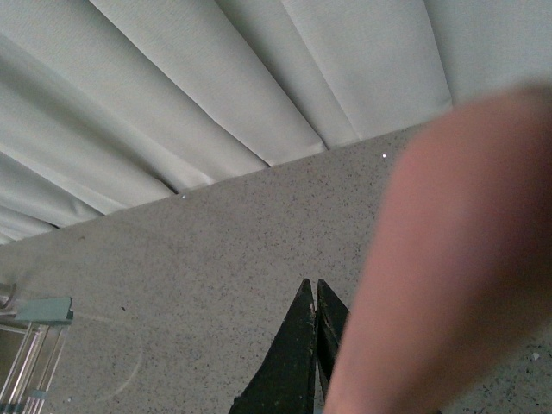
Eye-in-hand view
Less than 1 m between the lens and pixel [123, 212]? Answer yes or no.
yes
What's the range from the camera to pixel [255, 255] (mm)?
400 mm
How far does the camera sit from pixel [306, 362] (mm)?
66 mm
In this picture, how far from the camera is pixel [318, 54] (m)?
0.282 m
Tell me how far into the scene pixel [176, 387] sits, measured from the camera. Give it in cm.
37.7 cm
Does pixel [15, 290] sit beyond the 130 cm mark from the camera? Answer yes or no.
no
